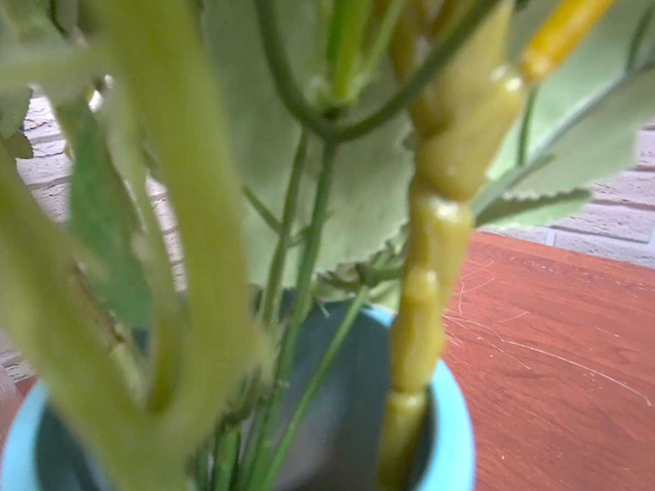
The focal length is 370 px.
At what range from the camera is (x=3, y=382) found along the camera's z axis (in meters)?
0.220

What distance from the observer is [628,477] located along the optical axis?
292 millimetres

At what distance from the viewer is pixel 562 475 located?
0.289m

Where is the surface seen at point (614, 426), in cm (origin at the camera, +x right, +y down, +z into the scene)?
(22.4, 13.7, 33.2)

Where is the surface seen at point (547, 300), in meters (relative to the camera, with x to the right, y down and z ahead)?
(0.261, 0.066, 0.505)

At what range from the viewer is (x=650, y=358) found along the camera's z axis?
40.8 cm

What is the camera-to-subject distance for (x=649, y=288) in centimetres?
52.3

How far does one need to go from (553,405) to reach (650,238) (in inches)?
14.19

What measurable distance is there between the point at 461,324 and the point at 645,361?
155mm

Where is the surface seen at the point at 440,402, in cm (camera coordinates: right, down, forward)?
(2.2, 3.0, 7.8)

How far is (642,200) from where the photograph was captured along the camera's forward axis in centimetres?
58.7

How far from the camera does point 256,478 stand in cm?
8.1

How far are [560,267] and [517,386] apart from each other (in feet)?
0.889

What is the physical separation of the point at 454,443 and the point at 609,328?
18.55 inches

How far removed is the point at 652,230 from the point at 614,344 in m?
0.240

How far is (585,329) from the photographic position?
45.2 cm

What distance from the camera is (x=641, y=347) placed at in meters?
0.424
